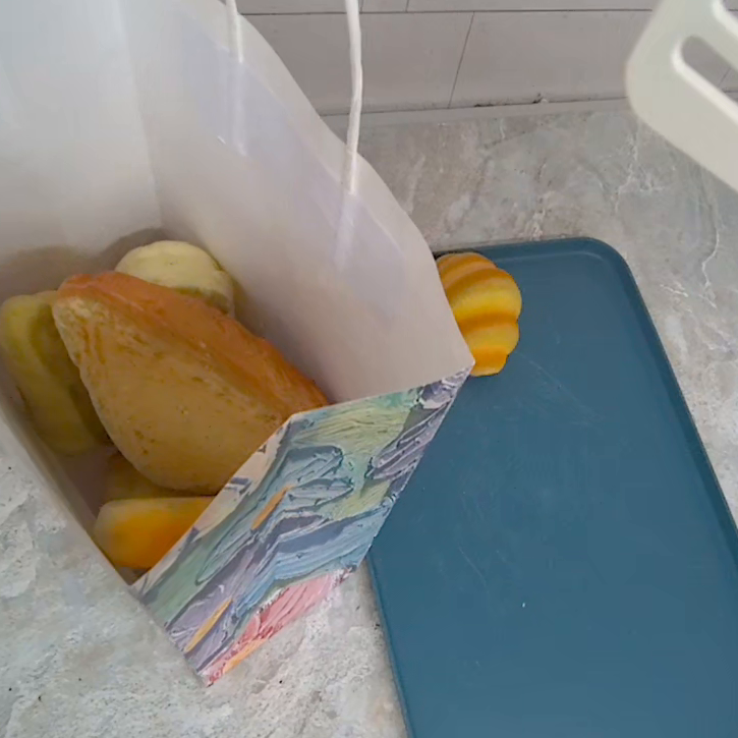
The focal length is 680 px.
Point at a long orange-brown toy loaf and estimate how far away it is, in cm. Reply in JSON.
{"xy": [188, 384], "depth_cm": 30.1}
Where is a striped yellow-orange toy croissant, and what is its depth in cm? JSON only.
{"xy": [480, 290], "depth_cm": 47.9}
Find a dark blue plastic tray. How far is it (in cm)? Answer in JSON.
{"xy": [595, 680], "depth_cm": 44.4}
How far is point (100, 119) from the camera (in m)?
0.300
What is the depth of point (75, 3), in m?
0.256
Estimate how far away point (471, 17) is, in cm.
56.6
